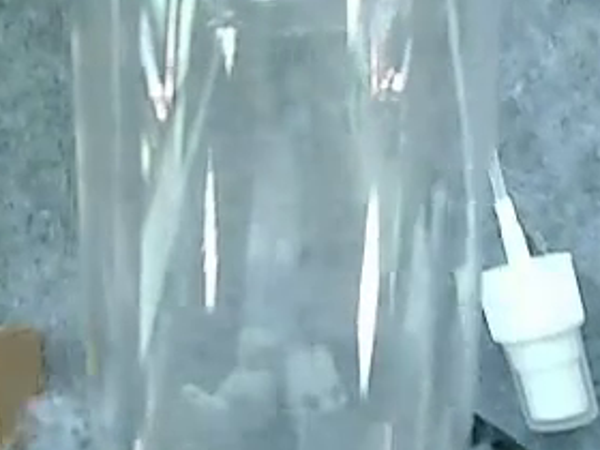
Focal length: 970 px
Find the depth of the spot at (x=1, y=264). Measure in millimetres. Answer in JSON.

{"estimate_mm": 266}

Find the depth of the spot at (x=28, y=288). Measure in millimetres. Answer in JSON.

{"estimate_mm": 265}

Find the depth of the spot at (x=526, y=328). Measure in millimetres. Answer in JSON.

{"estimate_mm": 237}

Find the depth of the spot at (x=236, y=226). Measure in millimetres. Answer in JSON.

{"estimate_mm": 107}

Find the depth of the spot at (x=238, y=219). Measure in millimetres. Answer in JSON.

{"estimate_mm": 107}

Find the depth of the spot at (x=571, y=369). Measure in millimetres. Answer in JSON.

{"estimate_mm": 240}

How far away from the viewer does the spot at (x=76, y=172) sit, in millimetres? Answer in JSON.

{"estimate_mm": 264}

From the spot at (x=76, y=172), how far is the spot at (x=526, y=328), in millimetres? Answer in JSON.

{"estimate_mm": 124}

